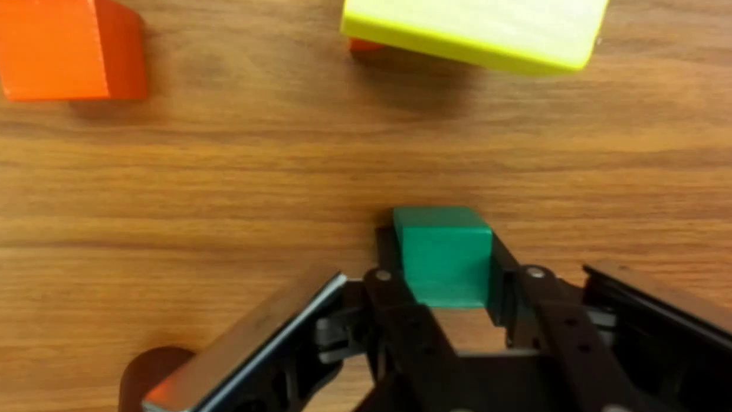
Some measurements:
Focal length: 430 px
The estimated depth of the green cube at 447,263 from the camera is 5.7 inches.
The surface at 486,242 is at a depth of 5.7 inches.
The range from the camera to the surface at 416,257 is 5.7 inches.
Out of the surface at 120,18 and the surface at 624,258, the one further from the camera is the surface at 624,258.
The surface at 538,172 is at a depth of 6.9 inches.
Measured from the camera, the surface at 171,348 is 7.3 inches away.
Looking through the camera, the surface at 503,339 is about 7.6 inches away.
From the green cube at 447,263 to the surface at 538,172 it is 2.4 inches.
